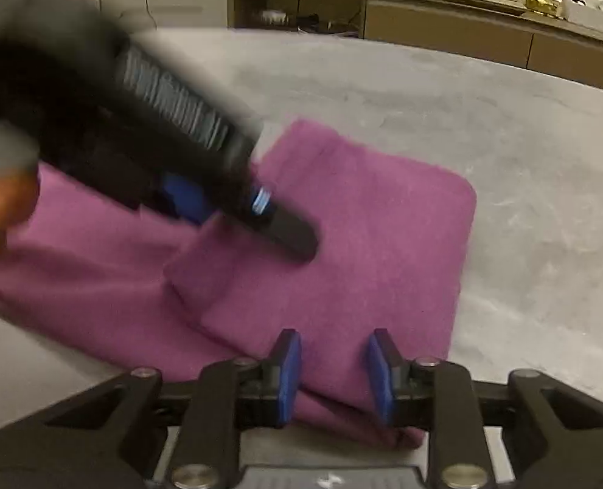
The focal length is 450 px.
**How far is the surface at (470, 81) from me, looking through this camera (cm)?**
About 51.8 centimeters

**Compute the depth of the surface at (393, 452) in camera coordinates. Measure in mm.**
About 144 millimeters

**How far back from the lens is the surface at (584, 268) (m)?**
About 0.254 meters

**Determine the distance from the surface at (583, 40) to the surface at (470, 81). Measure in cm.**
About 114.6 centimeters

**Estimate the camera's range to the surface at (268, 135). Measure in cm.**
About 39.6 centimeters

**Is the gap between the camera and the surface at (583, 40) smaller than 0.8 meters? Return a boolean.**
False

